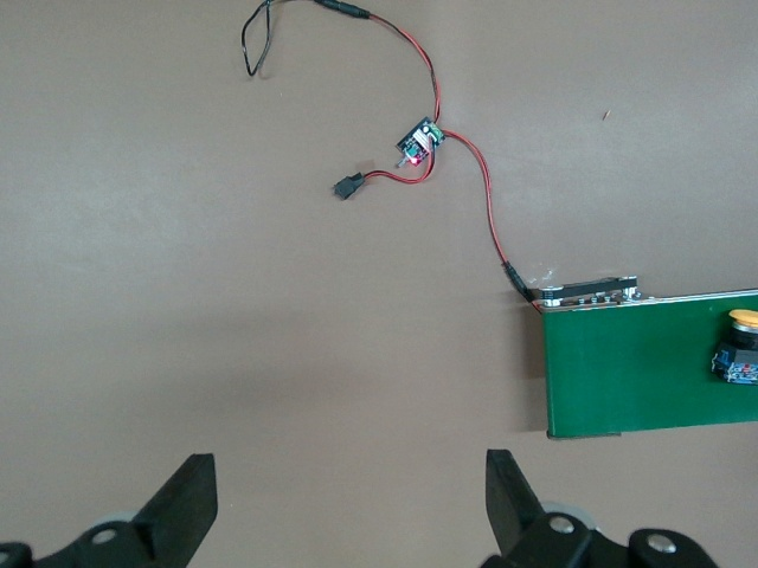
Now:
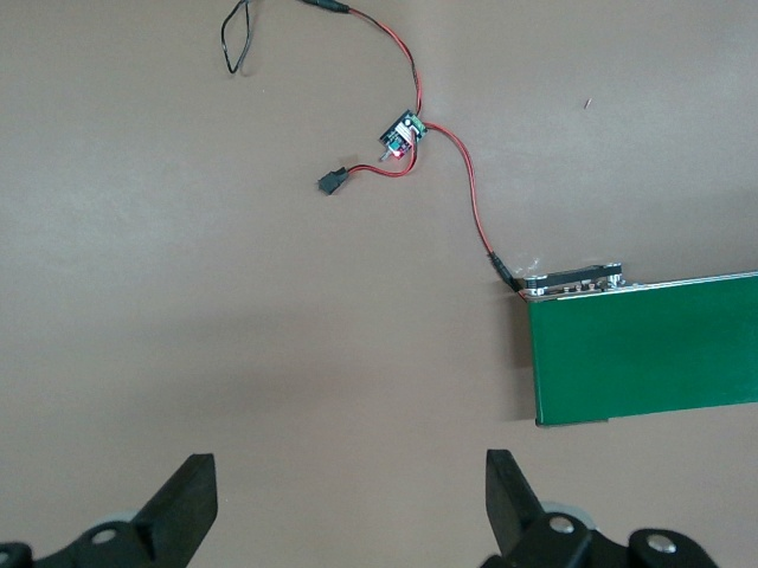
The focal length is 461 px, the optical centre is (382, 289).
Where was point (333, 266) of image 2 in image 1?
[346, 272]
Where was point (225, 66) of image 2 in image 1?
[244, 69]
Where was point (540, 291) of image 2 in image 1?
[556, 302]
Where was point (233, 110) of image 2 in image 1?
[251, 113]
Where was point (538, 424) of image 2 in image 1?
[549, 436]
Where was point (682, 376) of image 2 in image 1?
[697, 392]
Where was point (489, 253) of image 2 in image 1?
[504, 263]
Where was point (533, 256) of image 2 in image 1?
[548, 266]
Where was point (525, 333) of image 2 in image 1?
[537, 343]
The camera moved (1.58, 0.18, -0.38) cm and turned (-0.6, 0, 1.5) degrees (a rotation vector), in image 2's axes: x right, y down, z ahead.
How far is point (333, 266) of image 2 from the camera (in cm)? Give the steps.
Same point in image 1: (346, 272)
Lens distortion: small
With the camera's turn undone = (346, 272) rotated by (0.6, 0, -1.5) degrees = (345, 268)
Disparity in x = 345 - 333 = 12 px
Pixels from centre = 345 - 382 = -37 px
Depth = (focal length * move right - pixels from centre * move ahead) / disparity = (461 * 1.58 - (-37) * (-0.38)) / 12 = (728.38 - 14.06) / 12 = 714.32 / 12 = 59.5 cm
